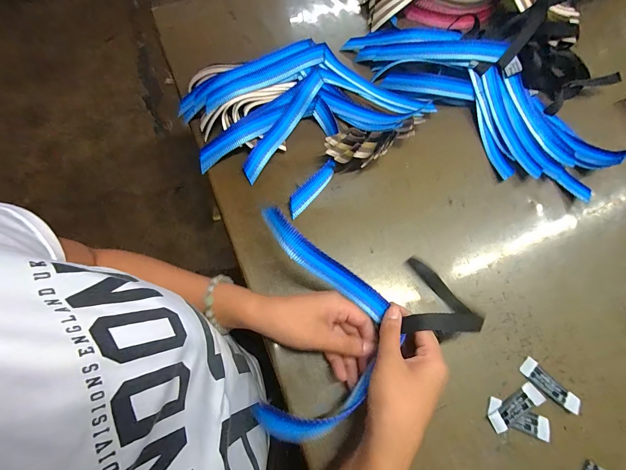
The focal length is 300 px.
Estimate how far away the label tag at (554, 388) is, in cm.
32.5
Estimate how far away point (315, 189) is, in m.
0.384
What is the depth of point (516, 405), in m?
0.314
